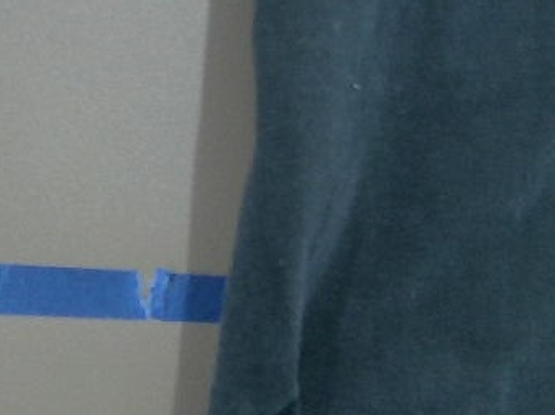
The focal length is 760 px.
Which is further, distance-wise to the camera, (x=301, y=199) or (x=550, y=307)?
(x=550, y=307)

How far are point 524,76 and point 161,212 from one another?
0.310ft

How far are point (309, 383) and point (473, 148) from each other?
67 millimetres

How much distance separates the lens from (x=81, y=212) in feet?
0.499

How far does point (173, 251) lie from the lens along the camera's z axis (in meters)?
0.158

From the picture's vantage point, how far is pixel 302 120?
164 mm

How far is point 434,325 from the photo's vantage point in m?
0.178

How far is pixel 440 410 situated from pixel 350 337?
0.091 ft

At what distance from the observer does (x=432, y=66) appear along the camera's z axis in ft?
0.595

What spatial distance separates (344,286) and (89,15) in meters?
0.080

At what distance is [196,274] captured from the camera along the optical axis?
6.28 inches

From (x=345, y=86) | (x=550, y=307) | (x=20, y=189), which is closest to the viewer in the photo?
(x=20, y=189)

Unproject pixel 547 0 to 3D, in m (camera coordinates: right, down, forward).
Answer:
(0.065, -0.050, 0.192)

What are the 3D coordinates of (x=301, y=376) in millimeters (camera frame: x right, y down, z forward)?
(5, 36, 166)

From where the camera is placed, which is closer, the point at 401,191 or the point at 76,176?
the point at 76,176

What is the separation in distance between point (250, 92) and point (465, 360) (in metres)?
0.079

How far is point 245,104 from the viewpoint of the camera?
0.540 ft

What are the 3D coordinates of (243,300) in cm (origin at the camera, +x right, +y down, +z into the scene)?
(-0.7, 1.9, 15.9)

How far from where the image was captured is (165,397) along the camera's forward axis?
0.156 m

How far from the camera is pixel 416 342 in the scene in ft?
0.579

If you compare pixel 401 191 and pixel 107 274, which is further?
pixel 401 191

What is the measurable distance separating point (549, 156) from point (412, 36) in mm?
45

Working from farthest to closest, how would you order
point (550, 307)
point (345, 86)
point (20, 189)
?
point (550, 307), point (345, 86), point (20, 189)
